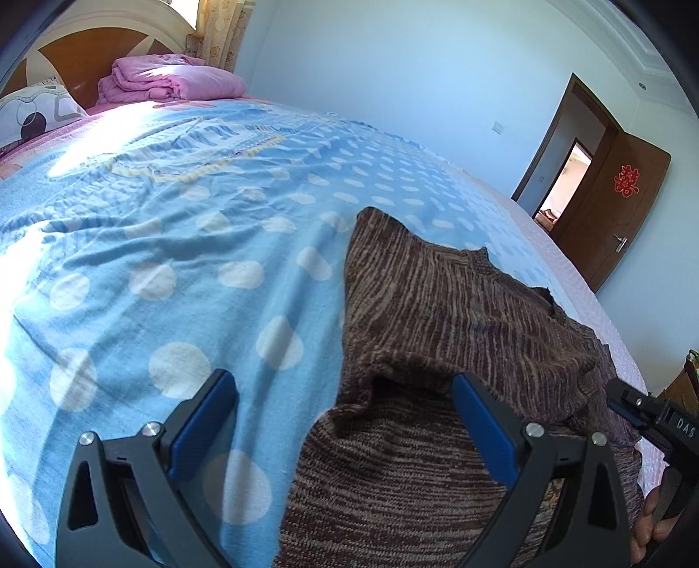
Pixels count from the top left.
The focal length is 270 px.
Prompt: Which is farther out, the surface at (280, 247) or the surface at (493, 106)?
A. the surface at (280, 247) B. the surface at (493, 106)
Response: B.

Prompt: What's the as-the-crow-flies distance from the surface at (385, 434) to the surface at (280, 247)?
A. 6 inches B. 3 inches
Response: A.

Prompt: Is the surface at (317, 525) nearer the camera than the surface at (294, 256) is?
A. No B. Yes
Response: B.

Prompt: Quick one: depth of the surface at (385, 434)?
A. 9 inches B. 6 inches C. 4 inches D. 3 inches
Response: C.

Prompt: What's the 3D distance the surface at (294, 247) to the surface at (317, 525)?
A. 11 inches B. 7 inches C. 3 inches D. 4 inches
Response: B.

